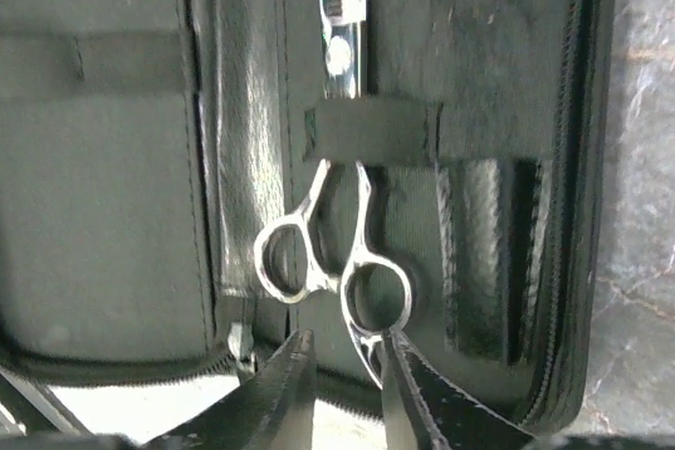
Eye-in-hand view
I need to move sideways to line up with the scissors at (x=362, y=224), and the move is 4 millimetres right.
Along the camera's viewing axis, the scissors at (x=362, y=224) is 153 millimetres out.
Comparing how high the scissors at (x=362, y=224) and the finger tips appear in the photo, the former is higher.
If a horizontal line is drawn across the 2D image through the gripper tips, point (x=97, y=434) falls below it.
